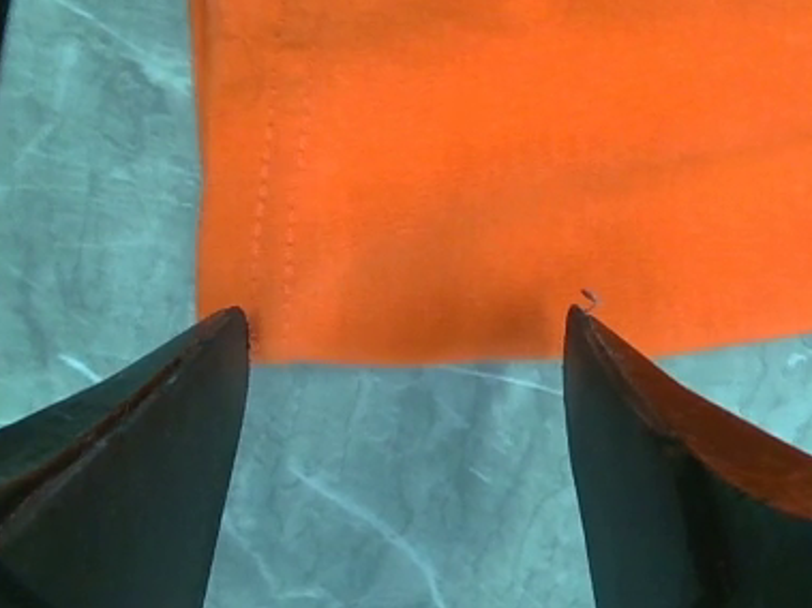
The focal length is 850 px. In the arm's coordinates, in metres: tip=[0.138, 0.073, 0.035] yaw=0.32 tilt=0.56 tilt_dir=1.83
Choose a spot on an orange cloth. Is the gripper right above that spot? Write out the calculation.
Orange cloth: pixel (686, 18)
Spot straight below the gripper: (400, 280)
Offset right in the image ≈ 0.055 m
Offset up in the image ≈ 0.051 m
Image right, in the arm's axes = (cos(yaw), sin(yaw)) = (cos(0.32), sin(0.32)) = (0.949, 0.315)
Image up, in the arm's axes = (-sin(yaw), cos(yaw)) = (-0.315, 0.949)
Move = offset right * image right + offset up * image up = 0.055 * (0.949, 0.315) + 0.051 * (-0.315, 0.949) = (0.036, 0.066) m
Goal = tip + move = (0.138, 0.073) + (0.036, 0.066) = (0.174, 0.139) m
Length of the move = sqrt(0.036^2 + 0.066^2) = 0.075 m
Lined up (within 0.02 m)? 0.075 >= 0.02, so no
